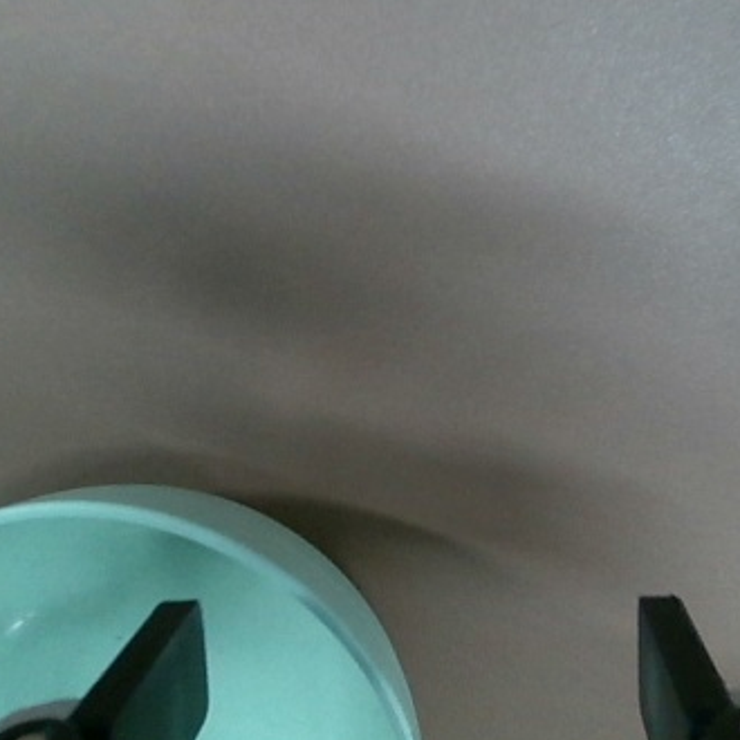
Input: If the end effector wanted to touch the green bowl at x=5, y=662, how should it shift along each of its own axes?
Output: Left 10.6 cm; down 3.4 cm; forward 4.6 cm
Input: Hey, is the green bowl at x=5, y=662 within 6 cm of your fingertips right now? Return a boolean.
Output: False
